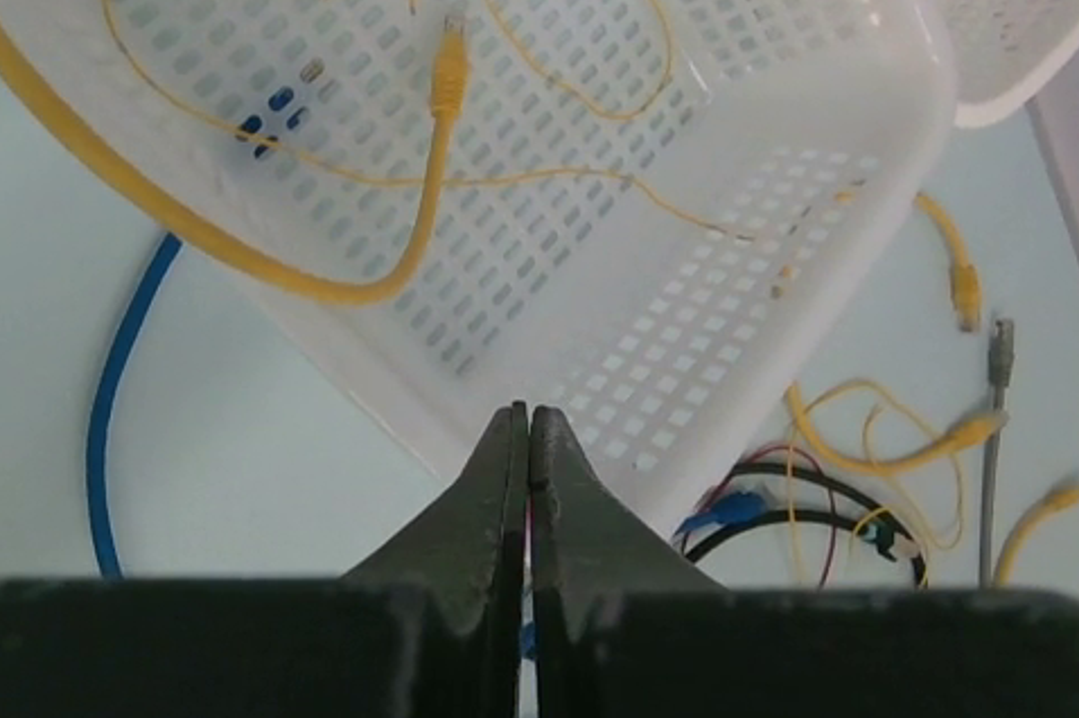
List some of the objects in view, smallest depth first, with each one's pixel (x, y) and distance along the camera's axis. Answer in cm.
- blue cable: [100, 520]; 29.4 cm
- yellow ethernet cable: [965, 281]; 52.8 cm

